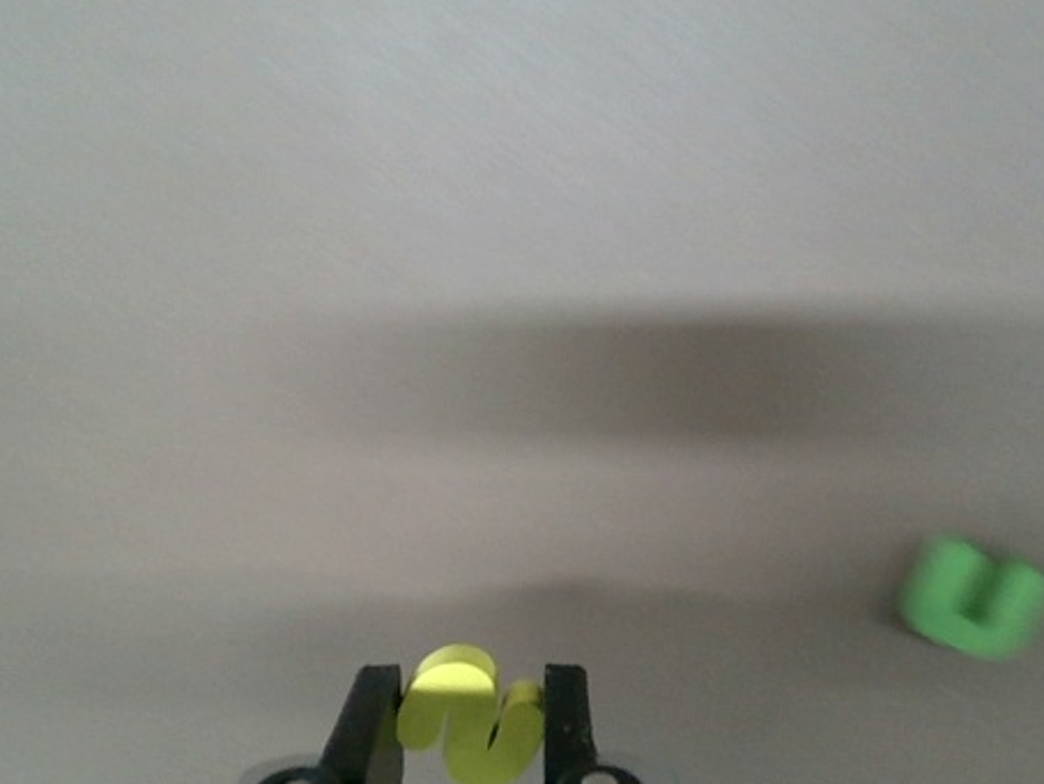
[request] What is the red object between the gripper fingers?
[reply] The object between the gripper fingers is yellow, not red, and looks like a curvy S-shaped piece.
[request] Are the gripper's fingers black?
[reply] Yes, they are black.
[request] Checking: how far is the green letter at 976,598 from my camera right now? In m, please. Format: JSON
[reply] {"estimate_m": 0.205}
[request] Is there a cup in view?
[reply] No, there's no cup.
